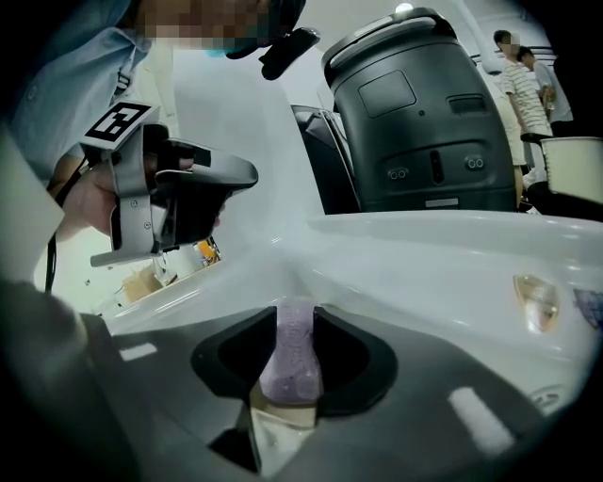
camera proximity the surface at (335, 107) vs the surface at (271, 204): surface at (271, 204)
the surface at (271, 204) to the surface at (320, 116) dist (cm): 73
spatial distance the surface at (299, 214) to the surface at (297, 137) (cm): 17
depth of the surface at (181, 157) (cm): 9
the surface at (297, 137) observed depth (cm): 27
